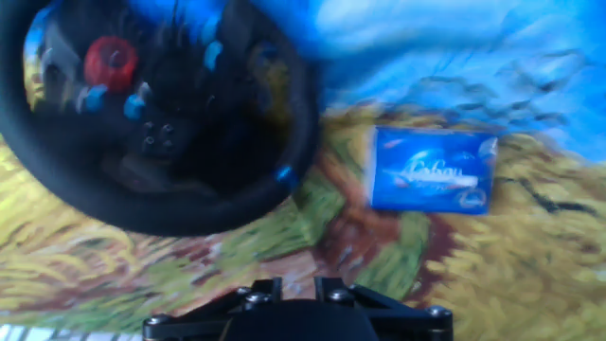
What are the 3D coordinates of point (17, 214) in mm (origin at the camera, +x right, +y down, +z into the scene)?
(-348, 59, 518)

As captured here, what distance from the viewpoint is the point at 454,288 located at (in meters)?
0.503

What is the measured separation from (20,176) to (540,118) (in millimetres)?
599

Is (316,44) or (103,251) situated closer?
(316,44)

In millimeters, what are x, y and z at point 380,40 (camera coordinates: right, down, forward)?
(81, -136, 464)

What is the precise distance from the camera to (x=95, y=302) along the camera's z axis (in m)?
0.532

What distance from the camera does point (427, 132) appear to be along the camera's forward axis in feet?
1.525

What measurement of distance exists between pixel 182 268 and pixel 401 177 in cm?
28.2

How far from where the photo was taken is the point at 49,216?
0.516 meters

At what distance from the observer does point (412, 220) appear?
493 millimetres

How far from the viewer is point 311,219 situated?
499 mm

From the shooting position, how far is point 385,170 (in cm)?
46.7

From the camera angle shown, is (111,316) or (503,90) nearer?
(503,90)

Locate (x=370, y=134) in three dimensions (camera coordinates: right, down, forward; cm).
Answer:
(7.3, -3.6, 47.9)

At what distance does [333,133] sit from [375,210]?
102 millimetres

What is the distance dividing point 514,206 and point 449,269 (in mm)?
103

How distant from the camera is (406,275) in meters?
0.504

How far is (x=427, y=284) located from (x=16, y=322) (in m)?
0.516

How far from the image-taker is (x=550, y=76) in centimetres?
46.0

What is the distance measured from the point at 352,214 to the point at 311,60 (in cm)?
18.1
